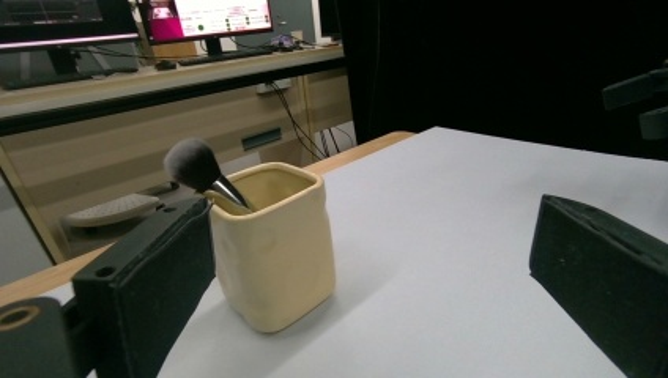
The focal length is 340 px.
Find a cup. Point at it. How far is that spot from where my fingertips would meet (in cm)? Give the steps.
Where the fingertips would meet: pixel (363, 211), depth ≈ 11.4 cm
Cup: pixel (271, 241), depth ≈ 23.3 cm
Ahead = object depth - fingertip depth = 23.3 - 11.4 = 11.9 cm
Right of the fingertips ≈ -5.2 cm
Down from the fingertips ≈ 2.8 cm
Total distance = √(ahead² + right² + down²) = √(11.9² + (-5.2)² + 2.8²) = 13.3 cm
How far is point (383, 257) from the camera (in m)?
0.343
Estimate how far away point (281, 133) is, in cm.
170.5
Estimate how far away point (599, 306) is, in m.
0.073
